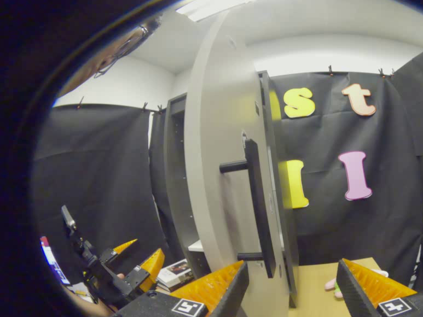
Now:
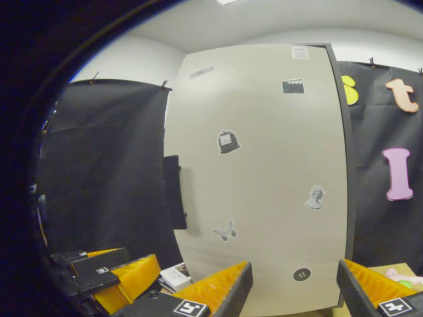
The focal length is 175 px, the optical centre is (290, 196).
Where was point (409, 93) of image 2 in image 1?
[366, 96]
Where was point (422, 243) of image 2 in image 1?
[389, 238]
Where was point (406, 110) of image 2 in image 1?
[362, 114]
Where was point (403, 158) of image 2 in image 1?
[359, 160]
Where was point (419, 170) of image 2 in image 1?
[378, 169]
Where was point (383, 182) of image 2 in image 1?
[341, 184]
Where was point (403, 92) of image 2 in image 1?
[359, 96]
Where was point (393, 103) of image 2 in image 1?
[349, 108]
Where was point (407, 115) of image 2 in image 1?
[364, 118]
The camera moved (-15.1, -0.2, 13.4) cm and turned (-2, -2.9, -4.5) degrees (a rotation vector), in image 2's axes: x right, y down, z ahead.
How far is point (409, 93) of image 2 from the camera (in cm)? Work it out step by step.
In image 1: (366, 96)
Lens distortion: too large to triangulate
Depth by eye ≈ 78.5 cm
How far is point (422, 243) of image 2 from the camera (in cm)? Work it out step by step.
In image 1: (389, 238)
Lens distortion: too large to triangulate
Depth by eye ≈ 83.3 cm
